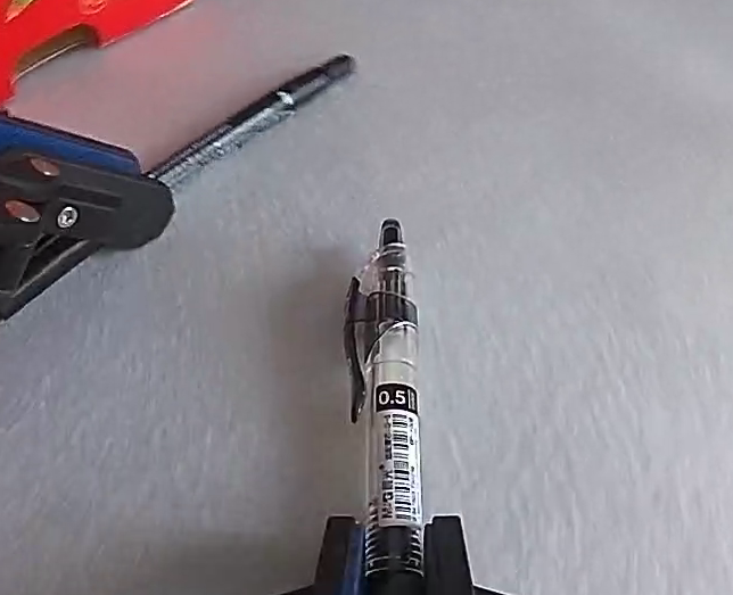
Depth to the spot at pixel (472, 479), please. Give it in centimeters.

13.2 centimeters

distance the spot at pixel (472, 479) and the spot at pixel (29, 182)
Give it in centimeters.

10.7 centimeters

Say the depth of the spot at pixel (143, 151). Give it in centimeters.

20.2 centimeters

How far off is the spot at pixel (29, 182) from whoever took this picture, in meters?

0.129 meters

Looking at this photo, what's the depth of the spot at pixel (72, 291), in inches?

6.5 inches

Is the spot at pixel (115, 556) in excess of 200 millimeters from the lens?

no

